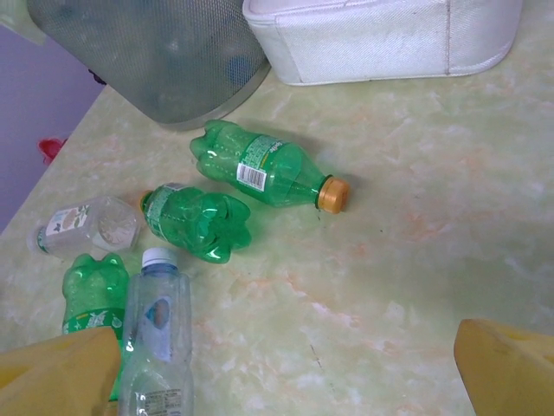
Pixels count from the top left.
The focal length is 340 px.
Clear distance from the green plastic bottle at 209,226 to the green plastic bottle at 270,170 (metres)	0.011
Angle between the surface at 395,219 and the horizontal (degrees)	0
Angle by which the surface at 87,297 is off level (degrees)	29
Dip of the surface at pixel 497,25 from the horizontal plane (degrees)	90
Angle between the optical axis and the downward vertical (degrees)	36
